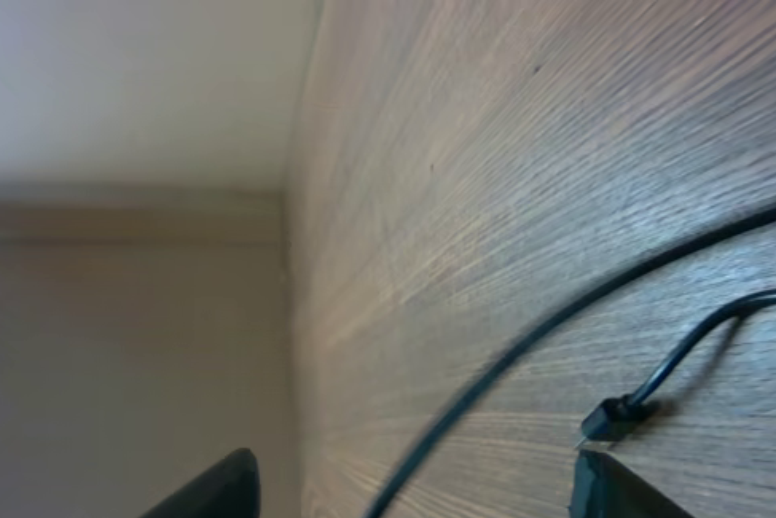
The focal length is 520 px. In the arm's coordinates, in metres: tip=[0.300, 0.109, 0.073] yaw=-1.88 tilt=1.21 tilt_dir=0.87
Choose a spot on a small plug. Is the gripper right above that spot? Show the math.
Small plug: at (614, 419)
Spot straight below the gripper: (747, 419)
Offset right in the picture ≈ -0.038 m
Offset up in the picture ≈ -0.010 m
Picture right, in the arm's axes = (cos(yaw), sin(yaw)) = (cos(-1.88), sin(-1.88)) = (-0.304, -0.953)
Picture up, in the arm's axes = (-sin(yaw), cos(yaw)) = (0.953, -0.304)
Move = offset right × picture right + offset up × picture up = -0.038 × (-0.304, -0.953) + (-0.010) × (0.953, -0.304) = (0.002, 0.039) m
New position = tip + move = (0.300, 0.109) + (0.002, 0.039) = (0.302, 0.148) m
Length of the move = √(0.002² + 0.039²) = 0.039 m
Lined up (within 0.02 m)? 0.039 ≥ 0.02, so no
